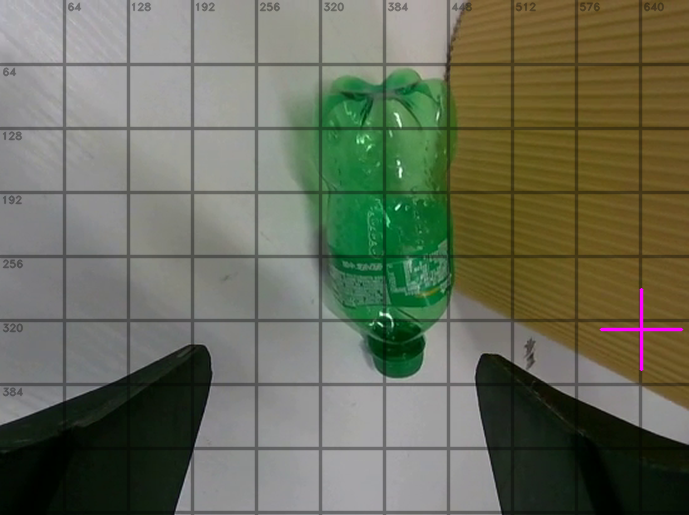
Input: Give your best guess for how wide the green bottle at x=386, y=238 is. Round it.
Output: 6 centimetres or so.
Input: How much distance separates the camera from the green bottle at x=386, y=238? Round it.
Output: Somewhere near 21 centimetres.
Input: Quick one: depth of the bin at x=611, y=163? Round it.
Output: I'd estimate 19 centimetres.
